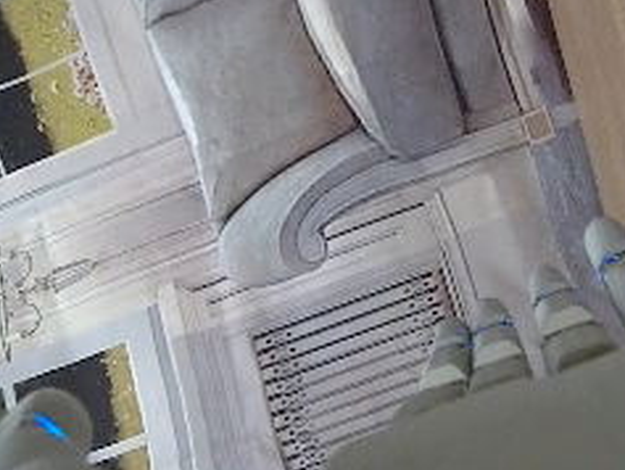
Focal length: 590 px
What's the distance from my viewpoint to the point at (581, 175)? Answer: Somewhere near 49.8 cm.
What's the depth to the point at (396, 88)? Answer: The camera is 54.5 cm from the point at (396, 88).
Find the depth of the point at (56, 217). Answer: It's about 63.4 cm away.
